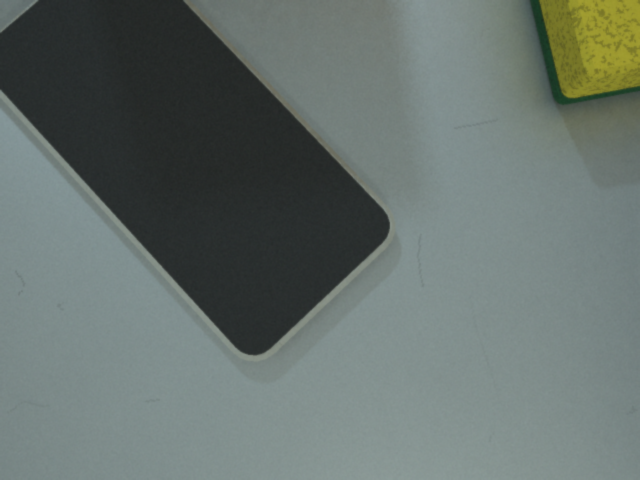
In this image, the depth of pixel x=357, y=67 is roughly 21.9 centimeters.
Pixel x=310, y=215 is at a depth of 20.5 centimeters.
The distance between the lens and pixel x=111, y=122 is 20.8 centimeters.
Measured from the camera, pixel x=187, y=201 is 20.5 centimeters away.
The estimated depth of pixel x=553, y=294 from the camera is 21.0 centimeters.
The estimated depth of pixel x=245, y=228 from the camera is 20.4 centimeters.
